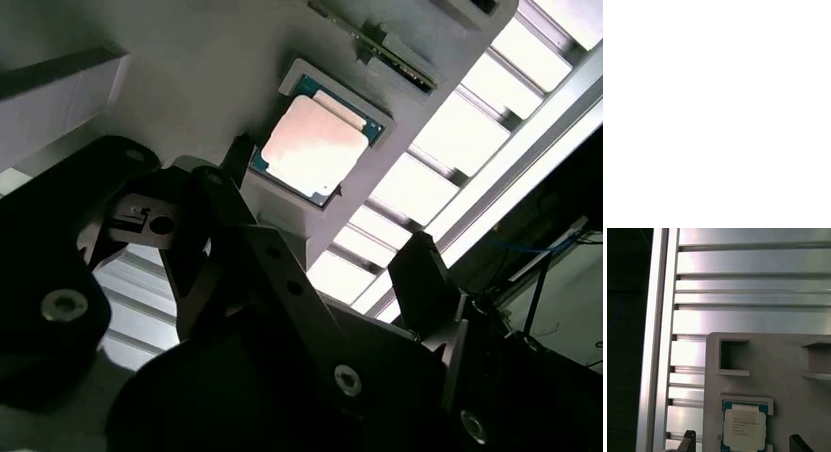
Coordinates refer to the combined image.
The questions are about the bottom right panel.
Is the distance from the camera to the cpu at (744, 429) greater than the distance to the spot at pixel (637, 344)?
no
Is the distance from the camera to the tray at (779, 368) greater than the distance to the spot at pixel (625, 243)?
no
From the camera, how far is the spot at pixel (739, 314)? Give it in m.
about 0.226m
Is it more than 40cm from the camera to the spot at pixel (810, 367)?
no
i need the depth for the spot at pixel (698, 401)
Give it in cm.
about 21.9cm
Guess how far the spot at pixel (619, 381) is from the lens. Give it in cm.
about 104.2cm
